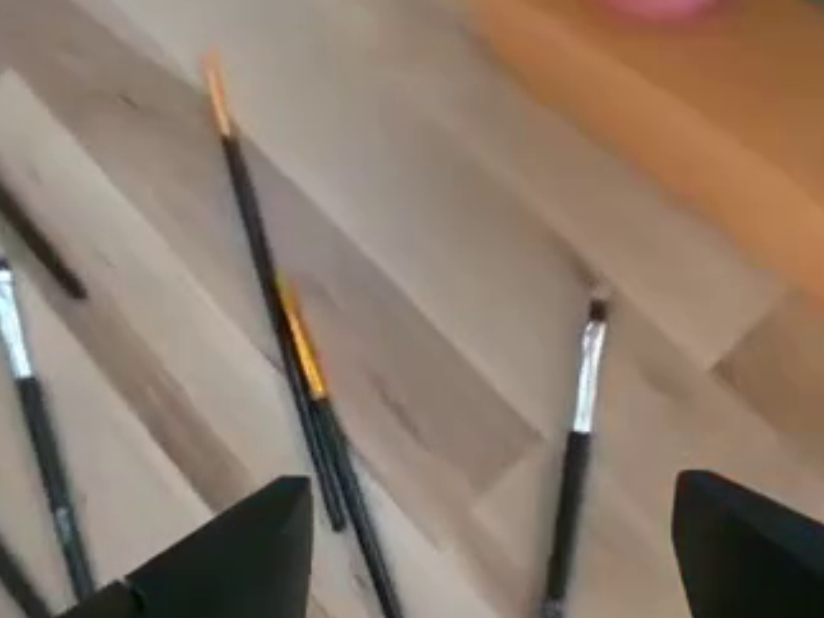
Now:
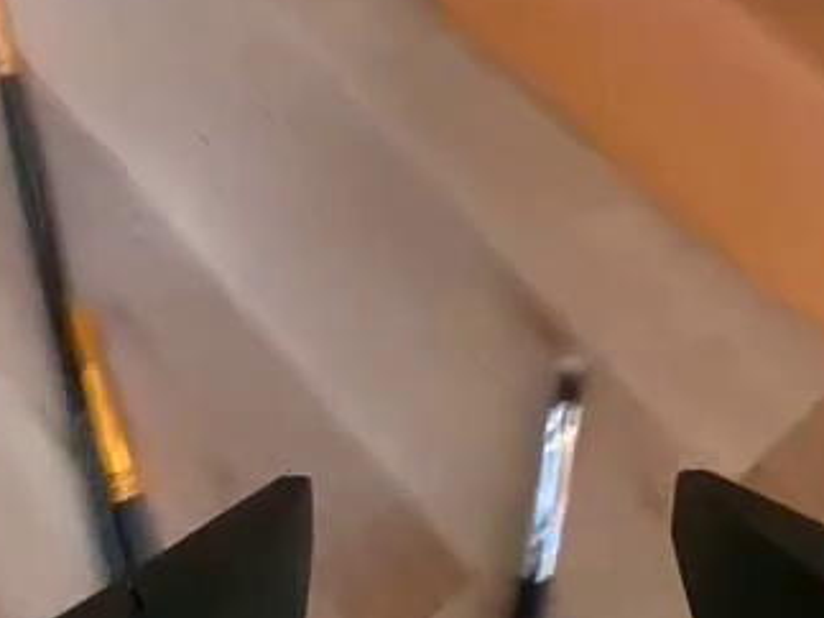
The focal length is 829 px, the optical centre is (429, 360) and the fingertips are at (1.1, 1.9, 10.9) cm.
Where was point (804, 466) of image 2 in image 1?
[758, 354]
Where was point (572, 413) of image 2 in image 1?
[599, 328]
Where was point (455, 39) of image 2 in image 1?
[512, 81]
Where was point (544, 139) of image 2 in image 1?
[576, 145]
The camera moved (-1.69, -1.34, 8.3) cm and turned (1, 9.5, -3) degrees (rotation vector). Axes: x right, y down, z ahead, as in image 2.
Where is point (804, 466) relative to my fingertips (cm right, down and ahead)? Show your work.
Match in image 1: (758, 354)
Lens distortion: small
Without the rotation = (758, 354) rotated by (-1, -9.5, 3) degrees = (607, 381)
Shift in x = 607 - 804 = -197 px
Pixels from centre = 607 - 429 = 178 px
Depth = (focal length · move right - pixels from centre · move ahead) / shift = (829 · (-1.69) - 178 · 8.3) / (-197) = (-1401.01 - 1477.4) / (-197) = -2878.41 / (-197) = 14.6 cm
Right of the camera = (x - centre x) · depth / focal length = (804 - 429) · 14.6 / 829 = 6.6 cm
Down from the camera = (y - centre y) · depth / focal length = (466 - 360) · 14.6 / 829 = 1.9 cm
Offset = (right, down, depth) - fingertips = (6.6, 1.9, 14.6) - (1.1, 1.9, 10.9) = (5.5, 0.0, 3.7) cm
Between the fingers? no
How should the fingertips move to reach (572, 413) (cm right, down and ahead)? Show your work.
Match in image 1: (599, 328)
Lens distortion: small
Without the rotation = (599, 328) rotated by (-1, -9.5, 3) degrees = (460, 348)
Shift in x = 460 - 572 = -112 px
Pixels from centre = 460 - 429 = 31 px
Depth = (focal length · move right - pixels from centre · move ahead) / shift = (829 · (-1.69) - 31 · 8.3) / (-112) = (-1401.01 - 257.3) / (-112) = -1658.31 / (-112) = 14.8 cm
Right of the camera = (x - centre x) · depth / focal length = (572 - 429) · 14.8 / 829 = 2.6 cm
Down from the camera = (y - centre y) · depth / focal length = (413 - 360) · 14.8 / 829 = 0.9 cm
Offset = (right, down, depth) - fingertips = (2.6, 0.9, 14.8) - (1.1, 1.9, 10.9) = (1.5, -1.0, 3.9) cm
Between the fingers? no
